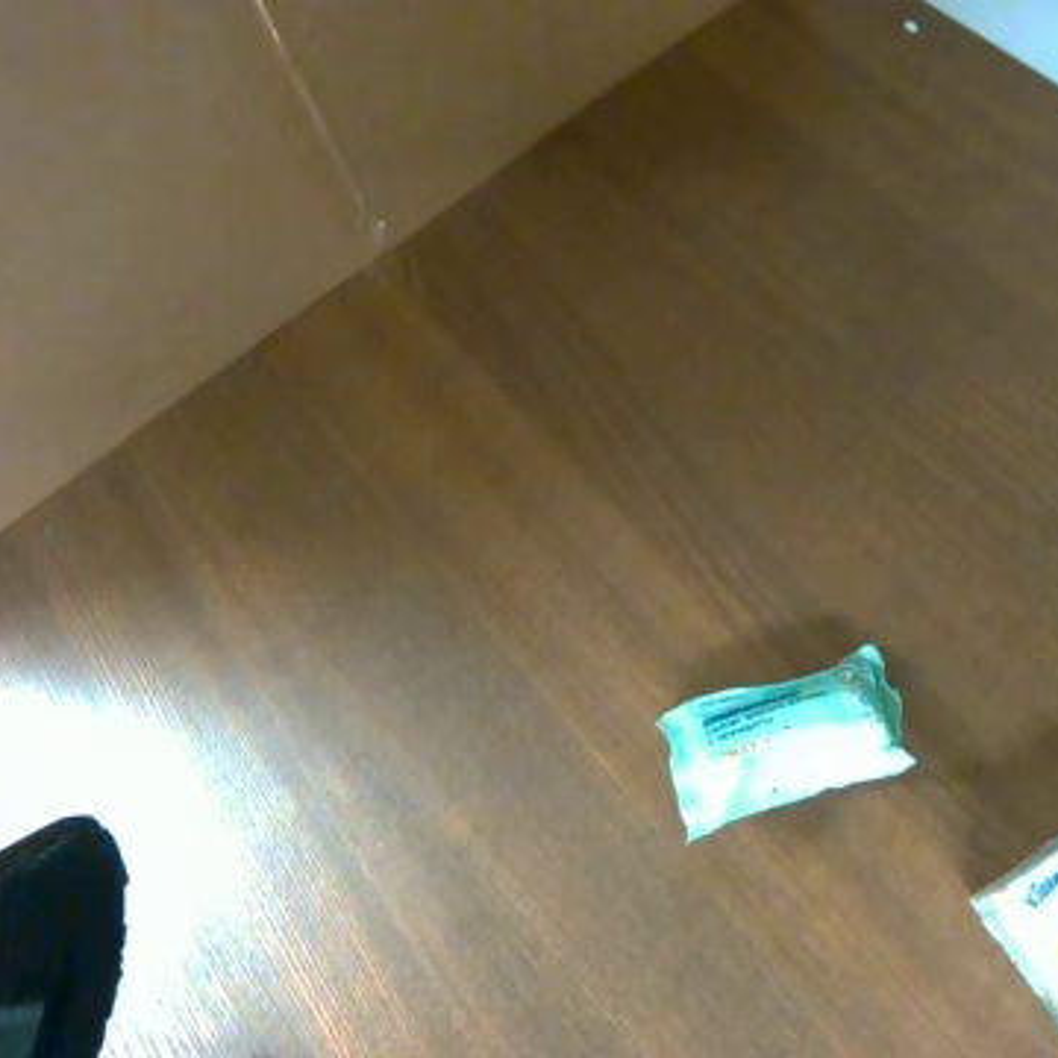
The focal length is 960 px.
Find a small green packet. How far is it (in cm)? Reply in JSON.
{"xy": [777, 745], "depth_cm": 45.0}
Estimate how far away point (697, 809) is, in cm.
45.5
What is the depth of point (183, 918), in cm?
48.9
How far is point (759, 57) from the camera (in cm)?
68.6
